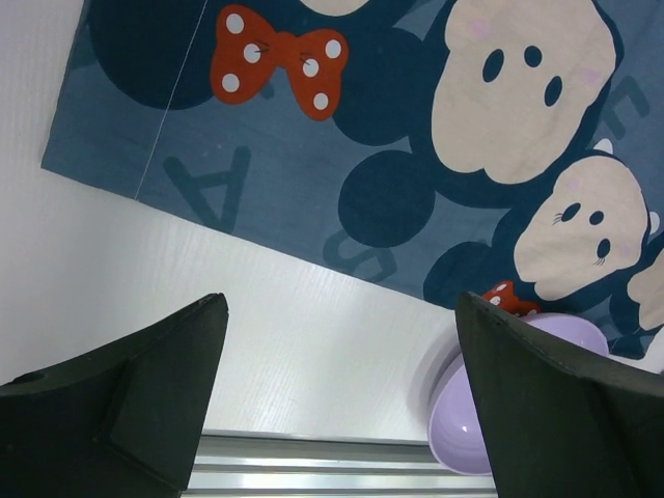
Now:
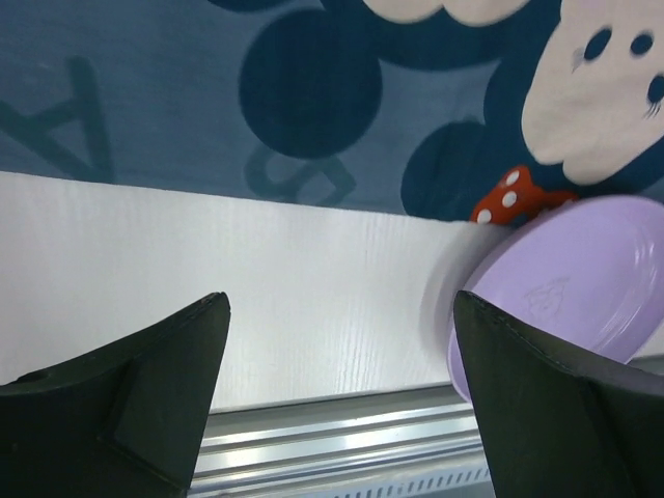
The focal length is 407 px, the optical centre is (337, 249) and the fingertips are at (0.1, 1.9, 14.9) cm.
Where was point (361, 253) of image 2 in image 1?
[384, 323]
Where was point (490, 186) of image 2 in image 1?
[485, 289]
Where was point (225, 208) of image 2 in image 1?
[303, 269]
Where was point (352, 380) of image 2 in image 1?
[347, 426]
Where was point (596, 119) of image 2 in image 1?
[562, 259]
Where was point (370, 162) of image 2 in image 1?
[410, 257]
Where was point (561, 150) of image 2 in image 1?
[537, 275]
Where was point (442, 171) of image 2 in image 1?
[455, 273]
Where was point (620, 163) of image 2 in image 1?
[572, 290]
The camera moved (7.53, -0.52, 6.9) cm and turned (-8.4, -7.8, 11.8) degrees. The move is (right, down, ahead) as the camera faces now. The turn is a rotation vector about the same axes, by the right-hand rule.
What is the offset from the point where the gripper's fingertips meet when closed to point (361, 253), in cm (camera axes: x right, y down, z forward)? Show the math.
Same point in image 1: (384, 323)
Lens distortion: small
Without the rotation = (384, 323) rotated by (8.4, 7.8, -11.8) degrees = (448, 247)
Parallax in x = 448 - 361 = 87 px
Pixels from centre = 448 - 337 = 111 px
Depth = (focal length * move right - pixels from centre * move ahead) / parallax = (407 * 7.53 - 111 * 6.9) / 87 = (3064.71 - 765.9) / 87 = 2298.81 / 87 = 26.4 cm
Right of the camera = (x - centre x) * depth / focal length = (361 - 337) * 26.4 / 407 = 1.6 cm
Down from the camera = (y - centre y) * depth / focal length = (253 - 249) * 26.4 / 407 = 0.3 cm
Offset = (right, down, depth) - fingertips = (1.6, 0.3, 26.4) - (0.1, 1.9, 14.9) = (1.5, -1.6, 11.5) cm
If I closed now, would that point be between the fingertips? no
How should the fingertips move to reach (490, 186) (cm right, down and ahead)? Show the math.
Same point in image 1: (485, 289)
Lens distortion: small
Without the rotation = (485, 289) rotated by (8.4, 7.8, -11.8) degrees = (551, 191)
Parallax in x = 551 - 490 = 61 px
Pixels from centre = 551 - 337 = 214 px
Depth = (focal length * move right - pixels from centre * move ahead) / parallax = (407 * 7.53 - 214 * 6.9) / 61 = (3064.71 - 1476.6) / 61 = 1588.11 / 61 = 26.0 cm
Right of the camera = (x - centre x) * depth / focal length = (490 - 337) * 26.0 / 407 = 9.8 cm
Down from the camera = (y - centre y) * depth / focal length = (186 - 249) * 26.0 / 407 = -4.0 cm
Offset = (right, down, depth) - fingertips = (9.8, -4.0, 26.0) - (0.1, 1.9, 14.9) = (9.7, -5.9, 11.1) cm
If I closed now, would that point be between the fingertips? no
